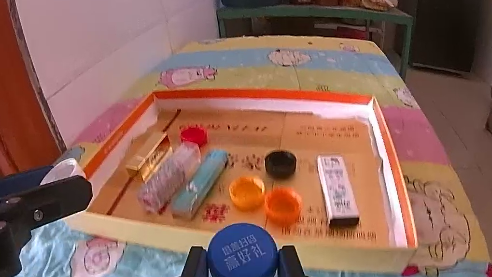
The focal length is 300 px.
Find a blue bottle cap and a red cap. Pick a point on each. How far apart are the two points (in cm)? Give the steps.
Blue bottle cap: at (243, 255), depth: about 11.8 cm
Red cap: at (189, 134), depth: about 33.6 cm
Gap in the image plane: about 10.4 cm
Depth gap = 33.6 - 11.8 = 21.8 cm
Distance = sqrt(gap in the image plane^2 + depth gap^2) = sqrt(10.4^2 + 21.8^2) = 24.2 cm
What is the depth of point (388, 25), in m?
1.986
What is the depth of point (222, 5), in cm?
112.3
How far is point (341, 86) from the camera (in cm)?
43.9
